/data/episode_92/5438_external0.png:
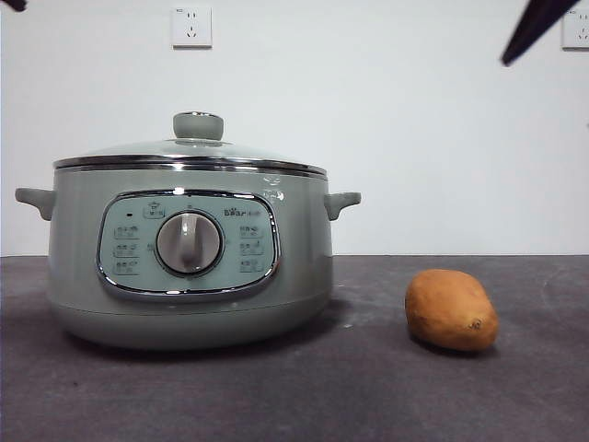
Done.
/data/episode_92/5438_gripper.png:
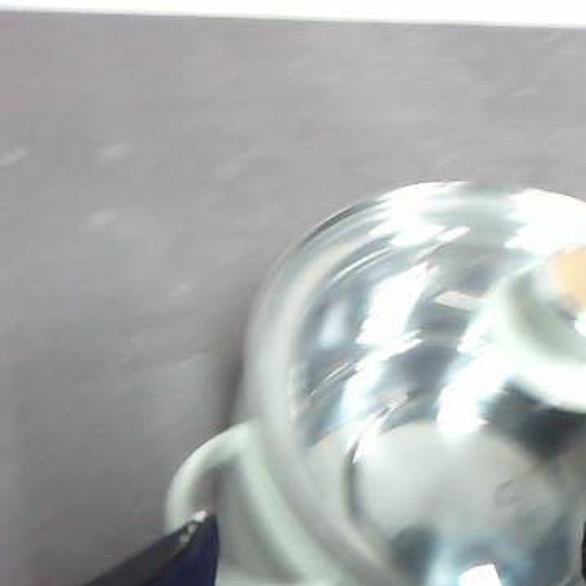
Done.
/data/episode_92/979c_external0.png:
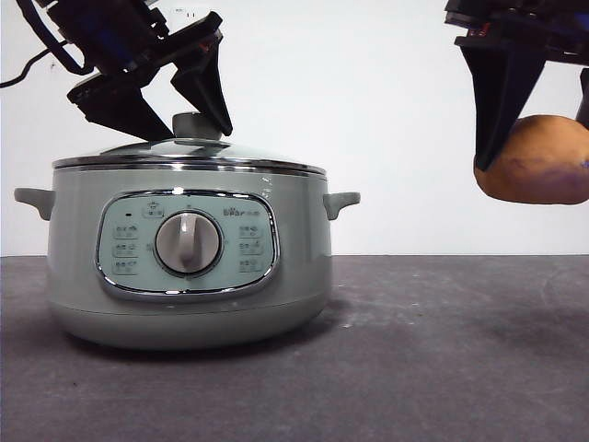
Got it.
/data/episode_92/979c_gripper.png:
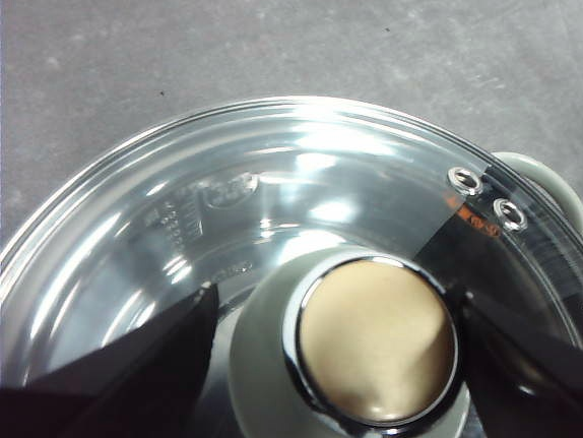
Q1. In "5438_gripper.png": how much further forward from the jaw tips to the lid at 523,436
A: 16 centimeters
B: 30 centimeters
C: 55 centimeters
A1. B

